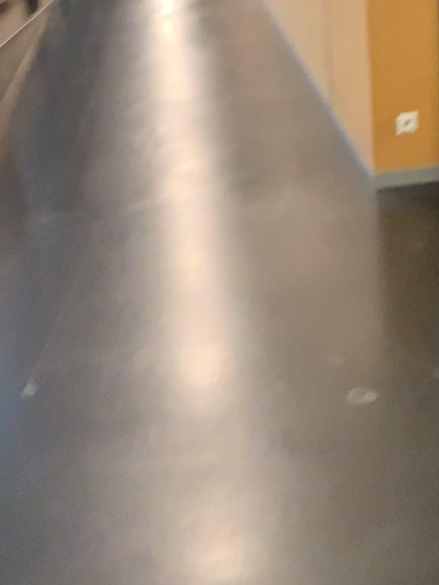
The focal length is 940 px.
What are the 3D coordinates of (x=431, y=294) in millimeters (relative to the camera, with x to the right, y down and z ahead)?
(742, 7, 3257)

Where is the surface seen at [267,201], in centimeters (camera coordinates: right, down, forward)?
(22, -43, 439)

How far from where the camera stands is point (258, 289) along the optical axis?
3.45m

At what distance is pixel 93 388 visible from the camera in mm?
2885

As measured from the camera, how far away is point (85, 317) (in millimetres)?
3399

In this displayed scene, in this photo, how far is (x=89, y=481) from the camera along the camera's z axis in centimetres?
241

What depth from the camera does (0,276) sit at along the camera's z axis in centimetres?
386

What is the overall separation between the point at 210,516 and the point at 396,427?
58 centimetres

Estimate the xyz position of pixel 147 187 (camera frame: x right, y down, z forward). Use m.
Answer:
(-0.36, -0.52, 4.76)

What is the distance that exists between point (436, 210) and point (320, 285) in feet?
3.14

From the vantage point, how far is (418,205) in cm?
417

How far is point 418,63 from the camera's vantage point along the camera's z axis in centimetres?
411

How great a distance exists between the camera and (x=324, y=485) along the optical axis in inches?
89.4

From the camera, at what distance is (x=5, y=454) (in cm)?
258
